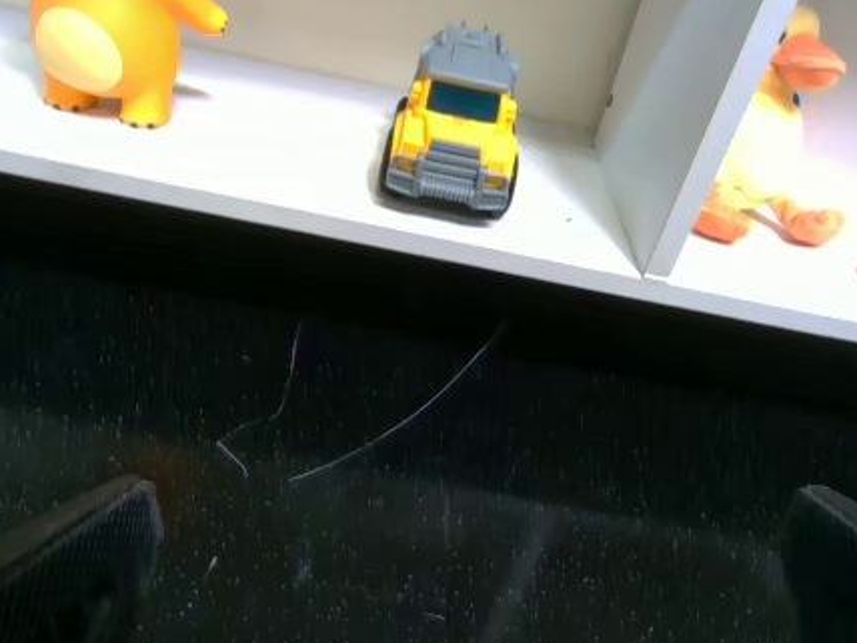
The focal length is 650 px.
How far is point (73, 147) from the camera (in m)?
0.297
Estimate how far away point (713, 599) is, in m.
0.281
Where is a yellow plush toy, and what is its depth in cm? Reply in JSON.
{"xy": [109, 9], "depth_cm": 28.5}
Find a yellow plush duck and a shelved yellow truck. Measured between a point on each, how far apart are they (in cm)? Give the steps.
Yellow plush duck: pixel (761, 165), depth ≈ 34.4 cm
Shelved yellow truck: pixel (451, 159), depth ≈ 27.9 cm
Offset across the image ≈ 16.8 cm
Depth offset = 34.4 - 27.9 = 6.5 cm
Straight-line distance = √(offset across the image² + depth offset²) = √(16.8² + 6.5²) = 18.0 cm
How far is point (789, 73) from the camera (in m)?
0.334
